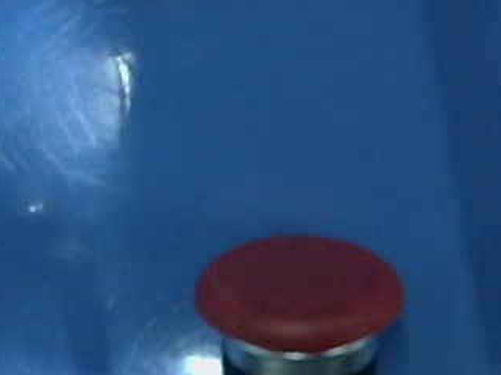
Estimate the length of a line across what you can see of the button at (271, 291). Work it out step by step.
Physical size ≈ 4.1 cm
Edge pixels: (197, 288), (402, 299)
Size in the image = √((402 − 197)² + (299 − 288)²) = 205 px
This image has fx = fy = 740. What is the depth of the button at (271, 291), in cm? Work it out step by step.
Distance = focal length × physical size ÷ size in the image = 740 × 4.1 ÷ 205 = 14.8 cm
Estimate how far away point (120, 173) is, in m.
0.164
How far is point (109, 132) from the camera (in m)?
0.160
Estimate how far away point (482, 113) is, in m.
0.165
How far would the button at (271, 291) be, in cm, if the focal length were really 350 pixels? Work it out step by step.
Distance = focal length × physical size ÷ size in the image = 350 × 4.1 ÷ 205 = 7.0 cm
